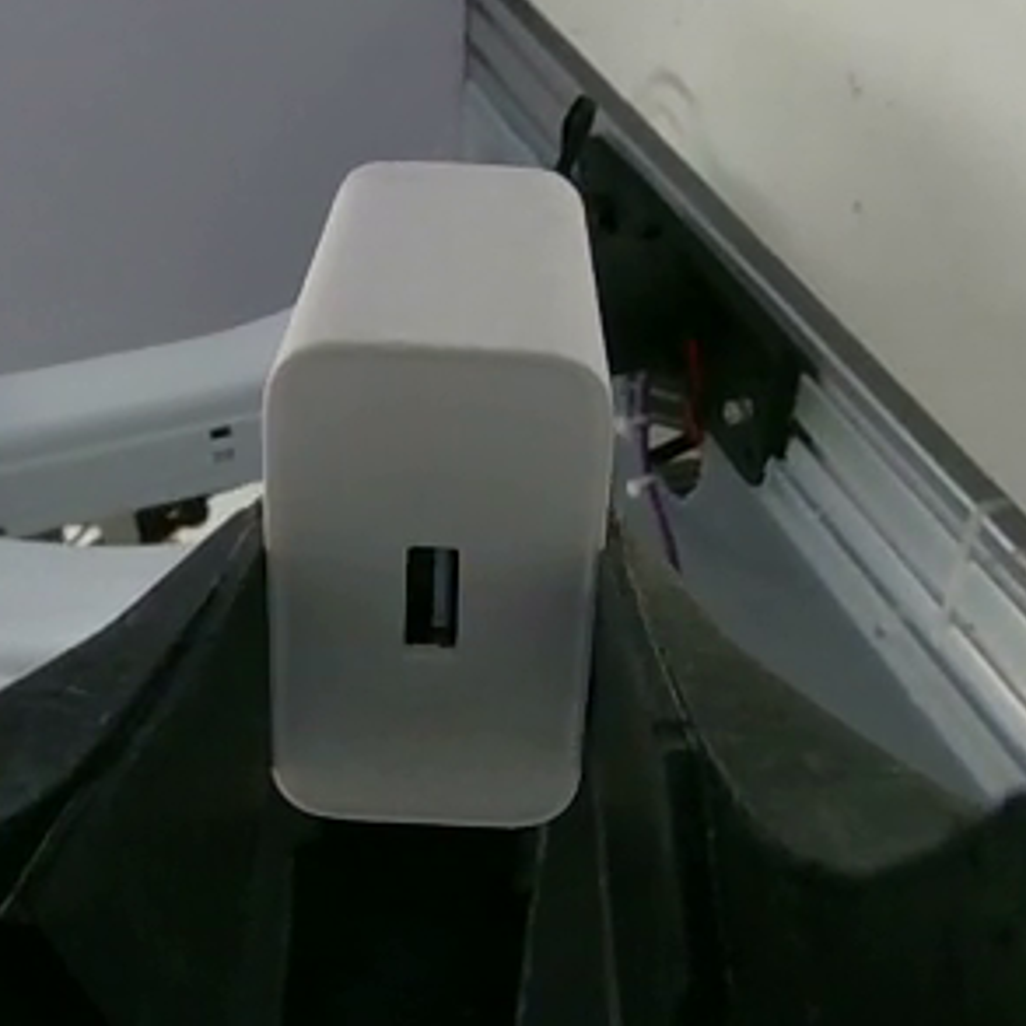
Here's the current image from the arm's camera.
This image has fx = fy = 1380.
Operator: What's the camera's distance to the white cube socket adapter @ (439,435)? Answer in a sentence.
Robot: Its depth is about 12.1 centimetres.
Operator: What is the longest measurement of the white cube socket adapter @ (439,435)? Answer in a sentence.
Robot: It comes to about 7.1 centimetres.
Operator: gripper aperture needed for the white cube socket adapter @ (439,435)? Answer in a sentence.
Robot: My estimate is 3.1 centimetres.
